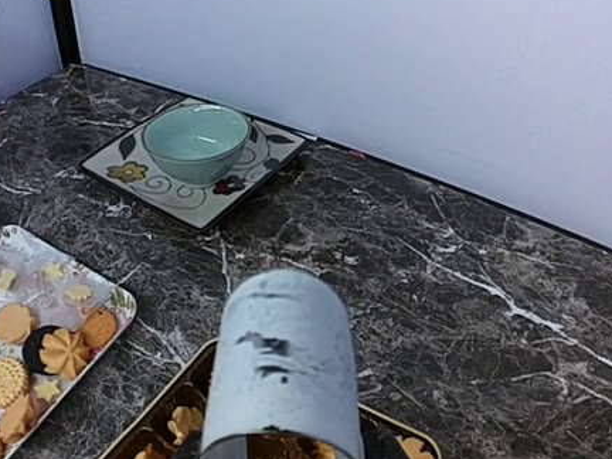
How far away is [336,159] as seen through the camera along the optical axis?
0.607 metres

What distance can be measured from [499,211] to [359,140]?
8.18 inches

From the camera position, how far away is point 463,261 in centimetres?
48.5

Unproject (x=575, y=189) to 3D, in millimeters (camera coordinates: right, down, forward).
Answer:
(322, -45, 517)

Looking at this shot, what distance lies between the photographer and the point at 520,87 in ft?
1.588

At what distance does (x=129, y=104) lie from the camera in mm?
692

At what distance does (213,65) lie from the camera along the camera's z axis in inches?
27.01

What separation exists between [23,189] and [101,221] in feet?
0.450

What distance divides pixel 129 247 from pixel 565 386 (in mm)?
440

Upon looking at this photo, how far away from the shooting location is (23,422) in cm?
29.4

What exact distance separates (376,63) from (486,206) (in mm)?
217

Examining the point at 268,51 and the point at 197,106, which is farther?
the point at 268,51

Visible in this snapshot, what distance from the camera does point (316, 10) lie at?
1.815 feet

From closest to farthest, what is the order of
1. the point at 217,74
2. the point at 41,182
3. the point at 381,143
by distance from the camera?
the point at 41,182, the point at 381,143, the point at 217,74

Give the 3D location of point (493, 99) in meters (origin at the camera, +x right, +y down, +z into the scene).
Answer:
(0.214, -0.145, 0.509)

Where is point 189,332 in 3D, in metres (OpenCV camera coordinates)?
(-0.100, 0.089, 0.406)

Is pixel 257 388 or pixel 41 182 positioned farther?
pixel 41 182

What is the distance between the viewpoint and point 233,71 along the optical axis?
67.4 centimetres

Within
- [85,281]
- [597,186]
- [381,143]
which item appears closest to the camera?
[85,281]

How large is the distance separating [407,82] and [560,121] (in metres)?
0.187

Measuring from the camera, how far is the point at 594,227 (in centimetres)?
52.7

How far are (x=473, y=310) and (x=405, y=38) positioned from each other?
0.309 metres

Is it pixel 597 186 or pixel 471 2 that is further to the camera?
pixel 597 186
